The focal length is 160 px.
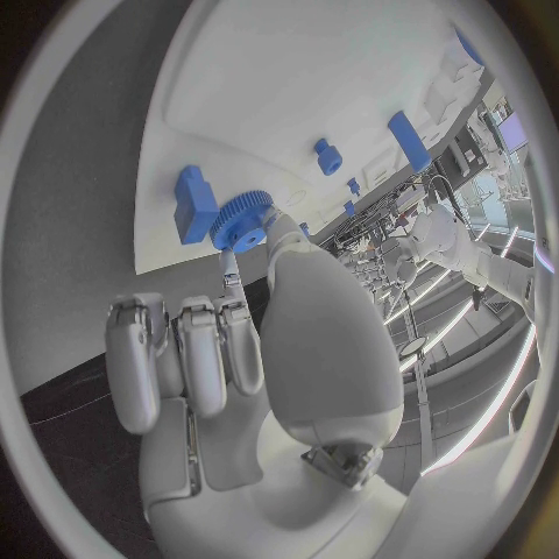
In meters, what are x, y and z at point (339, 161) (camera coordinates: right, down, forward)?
(0.037, -0.053, 0.074)

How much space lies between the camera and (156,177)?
0.189 feet

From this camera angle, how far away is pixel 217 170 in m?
0.078

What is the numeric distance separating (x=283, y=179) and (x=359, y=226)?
26.16 inches

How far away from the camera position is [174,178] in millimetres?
65

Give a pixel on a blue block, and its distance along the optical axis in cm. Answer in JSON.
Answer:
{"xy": [192, 202], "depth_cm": 5.8}

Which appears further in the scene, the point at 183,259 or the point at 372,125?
the point at 183,259

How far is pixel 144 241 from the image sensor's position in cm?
8.7

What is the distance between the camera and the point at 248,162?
0.085 metres

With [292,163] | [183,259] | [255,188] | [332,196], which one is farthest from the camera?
[332,196]

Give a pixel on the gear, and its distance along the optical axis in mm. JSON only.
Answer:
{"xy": [239, 220], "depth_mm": 120}

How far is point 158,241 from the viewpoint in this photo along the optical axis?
97 mm

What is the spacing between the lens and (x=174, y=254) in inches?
4.86

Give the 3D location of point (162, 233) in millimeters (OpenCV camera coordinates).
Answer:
(-79, -26, 93)

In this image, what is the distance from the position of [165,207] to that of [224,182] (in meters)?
0.038

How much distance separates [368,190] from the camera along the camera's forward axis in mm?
275

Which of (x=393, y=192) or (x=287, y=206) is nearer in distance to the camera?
(x=287, y=206)

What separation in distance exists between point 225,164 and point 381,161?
0.658 feet

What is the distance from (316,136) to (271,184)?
5.3 cm
